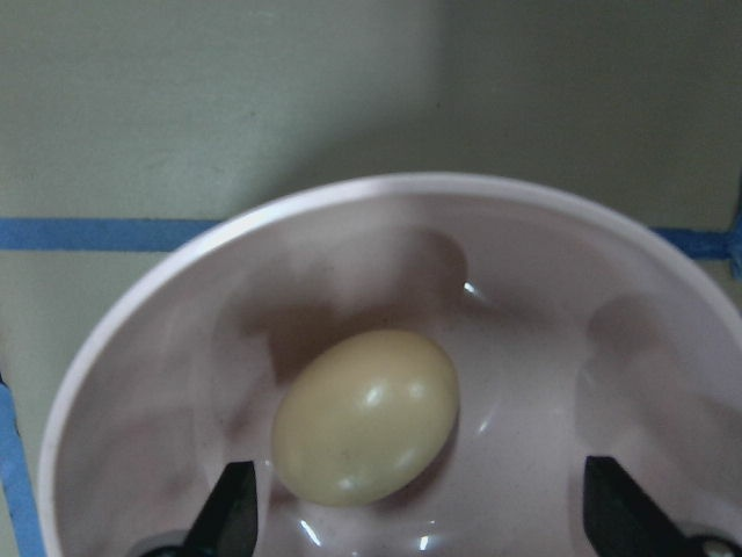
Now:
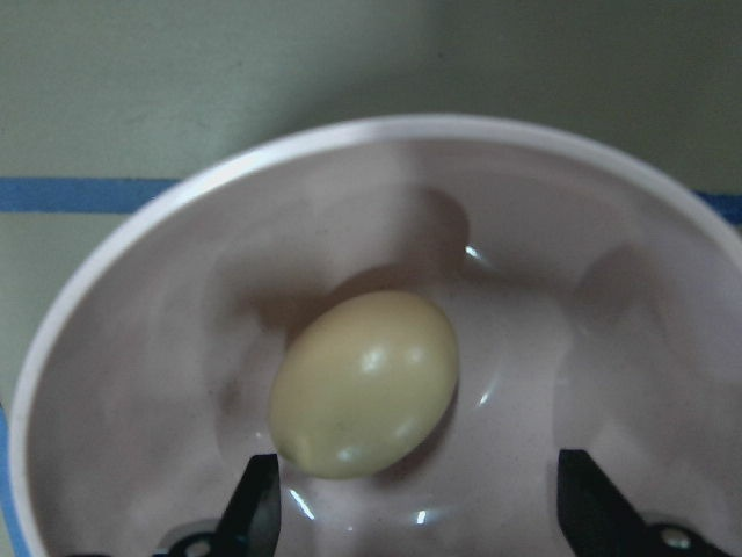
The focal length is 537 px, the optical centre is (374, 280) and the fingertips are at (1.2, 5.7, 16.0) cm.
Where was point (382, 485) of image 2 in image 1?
[385, 512]
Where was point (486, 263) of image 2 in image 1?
[484, 299]
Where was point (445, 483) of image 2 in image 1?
[447, 510]
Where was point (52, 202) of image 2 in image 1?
[75, 241]
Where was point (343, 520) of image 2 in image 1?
[349, 546]
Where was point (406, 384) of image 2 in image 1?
[406, 416]
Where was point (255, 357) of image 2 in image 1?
[262, 389]
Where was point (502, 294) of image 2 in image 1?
[500, 327]
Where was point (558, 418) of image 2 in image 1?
[558, 446]
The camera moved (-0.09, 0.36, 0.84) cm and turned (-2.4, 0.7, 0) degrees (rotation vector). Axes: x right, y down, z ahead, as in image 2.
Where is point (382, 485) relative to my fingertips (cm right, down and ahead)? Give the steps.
Match in image 1: (385, 512)
Lens distortion: small
Without the rotation = (385, 512) rotated by (2.4, -0.7, 0) degrees = (378, 486)
Parallax in x = 378 - 382 = -4 px, too small to triangulate
Depth ≈ 17.2 cm
Right of the camera = (x - centre x) × depth / focal length = (382 - 374) × 17.2 / 537 = 0.3 cm
Down from the camera = (y - centre y) × depth / focal length = (485 - 280) × 17.2 / 537 = 6.6 cm
Offset = (right, down, depth) - fingertips = (0.3, 6.6, 17.2) - (1.2, 5.7, 16.0) = (-0.9, 0.9, 1.2) cm
Would the fingertips close on that exact spot? maybe
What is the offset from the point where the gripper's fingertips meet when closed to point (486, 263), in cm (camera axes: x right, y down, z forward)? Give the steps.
Match in image 1: (484, 299)
Lens distortion: small
Without the rotation = (484, 299) rotated by (2.4, -0.7, 0) degrees = (477, 276)
Parallax in y = 276 - 263 = 13 px
Pixels from centre = 276 - 280 = -4 px
Depth = (focal length × move down - pixels from centre × move ahead) / parallax = (537 × 0.36 - (-4) × 0.84) / 13 = (193.32 - (-3.36)) / 13 = 196.68 / 13 = 15.1 cm
Right of the camera = (x - centre x) × depth / focal length = (486 - 374) × 15.1 / 537 = 3.1 cm
Down from the camera = (y - centre y) × depth / focal length = (263 - 280) × 15.1 / 537 = -0.5 cm
Offset = (right, down, depth) - fingertips = (3.1, -0.5, 15.1) - (1.2, 5.7, 16.0) = (1.9, -6.2, -0.9) cm
Would the fingertips close on that exact spot? no
